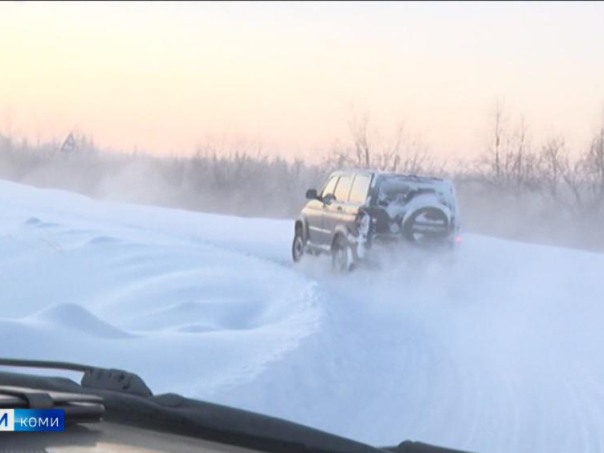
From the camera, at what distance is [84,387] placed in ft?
10.8

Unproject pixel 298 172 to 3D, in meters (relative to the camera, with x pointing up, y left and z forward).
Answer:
(2.67, 0.15, 52.13)

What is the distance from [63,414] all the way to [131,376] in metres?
0.74

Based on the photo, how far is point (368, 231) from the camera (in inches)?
683

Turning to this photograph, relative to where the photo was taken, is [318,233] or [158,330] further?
[318,233]

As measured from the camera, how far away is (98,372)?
11.2ft

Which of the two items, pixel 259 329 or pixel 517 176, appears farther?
pixel 517 176

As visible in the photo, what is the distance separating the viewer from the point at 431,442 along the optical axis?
278 inches

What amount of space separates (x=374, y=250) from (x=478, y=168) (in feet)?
106

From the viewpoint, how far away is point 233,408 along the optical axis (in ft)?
10.3

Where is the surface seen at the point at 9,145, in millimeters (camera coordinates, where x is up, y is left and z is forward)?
(3163, 11408, 41192)

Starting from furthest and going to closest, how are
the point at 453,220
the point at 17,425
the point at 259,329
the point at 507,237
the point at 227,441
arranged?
the point at 507,237 > the point at 453,220 > the point at 259,329 > the point at 227,441 > the point at 17,425

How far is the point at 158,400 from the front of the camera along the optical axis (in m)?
3.14

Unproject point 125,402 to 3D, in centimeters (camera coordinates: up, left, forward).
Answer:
(-51, 51, 309)

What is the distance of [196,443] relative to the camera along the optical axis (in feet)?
9.68

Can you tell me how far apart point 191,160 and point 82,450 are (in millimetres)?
51979

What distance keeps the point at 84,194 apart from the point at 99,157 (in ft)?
10.3

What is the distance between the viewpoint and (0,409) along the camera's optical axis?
2.52m

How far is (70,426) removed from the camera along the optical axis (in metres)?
2.71

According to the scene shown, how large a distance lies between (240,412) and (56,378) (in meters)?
0.68

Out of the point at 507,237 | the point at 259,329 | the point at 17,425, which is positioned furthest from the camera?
the point at 507,237

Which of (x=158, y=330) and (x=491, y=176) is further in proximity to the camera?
(x=491, y=176)

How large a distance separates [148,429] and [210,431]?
0.17 meters
